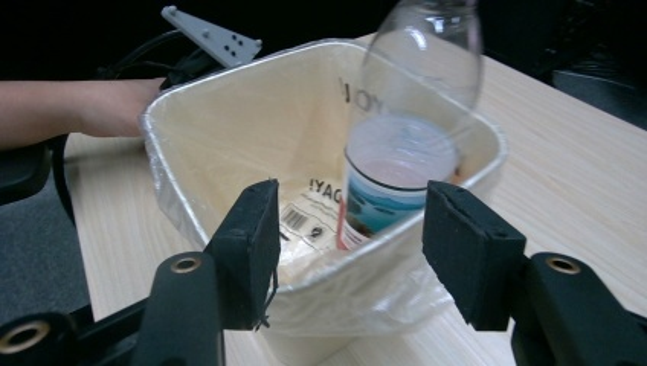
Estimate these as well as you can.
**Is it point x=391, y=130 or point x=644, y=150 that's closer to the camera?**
Point x=391, y=130

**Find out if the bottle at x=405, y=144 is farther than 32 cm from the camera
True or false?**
False

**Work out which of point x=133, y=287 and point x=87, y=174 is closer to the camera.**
Point x=133, y=287

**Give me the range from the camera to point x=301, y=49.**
About 24.0 cm

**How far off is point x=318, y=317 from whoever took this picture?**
About 14.3 cm

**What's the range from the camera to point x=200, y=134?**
About 22.8 cm

